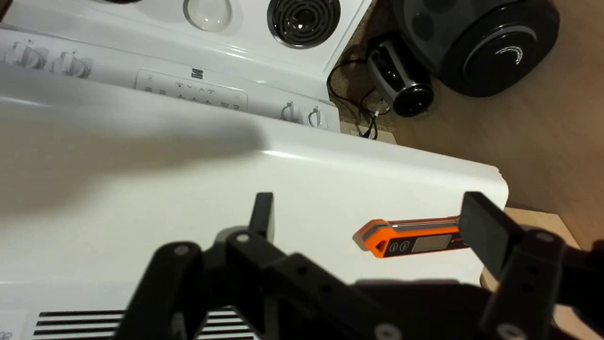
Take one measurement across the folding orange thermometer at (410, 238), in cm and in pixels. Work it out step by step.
Real size ~ 3.9 cm
Opposite edges: (409, 220), (411, 254)
Apparent size = sqrt((411 - 409)**2 + (254 - 220)**2) = 34 px
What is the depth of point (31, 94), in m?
0.218
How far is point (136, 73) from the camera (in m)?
0.750
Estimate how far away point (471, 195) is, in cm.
15.1
